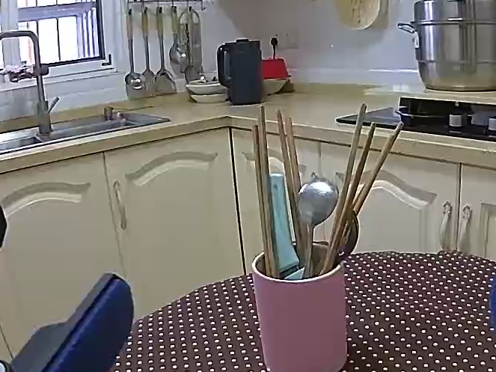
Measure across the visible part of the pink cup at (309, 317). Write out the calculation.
Real size: about 7.5 cm
Opposite edges: (259, 319), (346, 316)
Apparent size = sqrt((346 - 259)^2 + (319 - 316)^2) = 87 px
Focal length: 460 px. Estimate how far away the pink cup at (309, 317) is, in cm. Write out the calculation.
Depth = focal length * real size / apparent size = 460 * 7.5 / 87 = 39.7 cm
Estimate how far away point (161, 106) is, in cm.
174.3
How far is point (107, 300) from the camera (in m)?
0.096
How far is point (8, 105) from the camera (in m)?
1.409
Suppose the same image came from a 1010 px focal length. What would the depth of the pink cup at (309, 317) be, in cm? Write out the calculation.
Depth = focal length * real size / apparent size = 1010 * 7.5 / 87 = 87.1 cm
